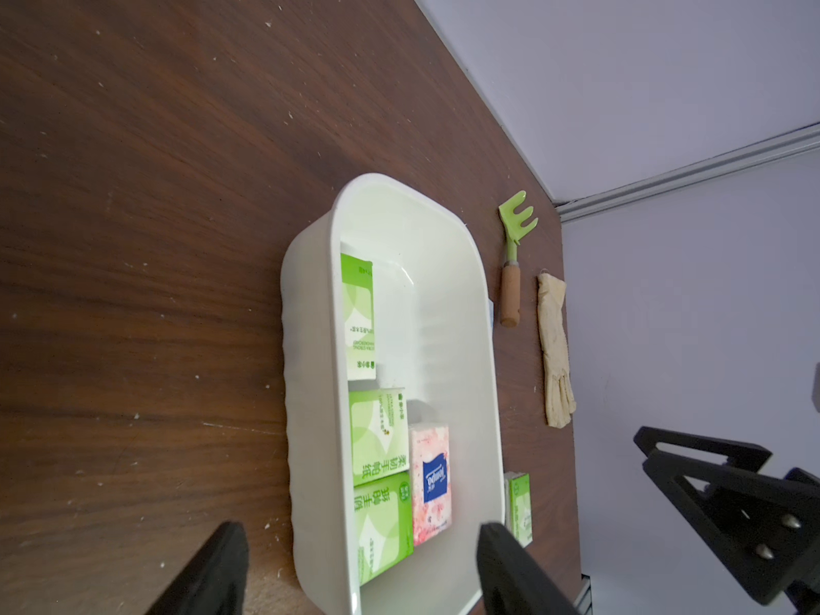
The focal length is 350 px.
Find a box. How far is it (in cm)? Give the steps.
Position in the image: (357, 270)
Edge pixels: (356, 258), (360, 379)
Size in pixels = √((360 − 356)² + (379 − 258)²) = 121 px
Actual size ≈ 7.1 cm
Depth = focal length × actual size ÷ size in pixels = 350 × 7.1 ÷ 121 = 20.5 cm
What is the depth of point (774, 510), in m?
0.20
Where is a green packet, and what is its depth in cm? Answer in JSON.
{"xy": [382, 503], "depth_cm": 21.3}
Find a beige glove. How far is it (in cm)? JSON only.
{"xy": [559, 398], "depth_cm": 59.8}
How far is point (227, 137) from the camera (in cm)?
19.9
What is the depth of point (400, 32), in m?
0.35
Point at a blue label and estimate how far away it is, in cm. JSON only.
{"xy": [436, 468], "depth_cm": 25.7}
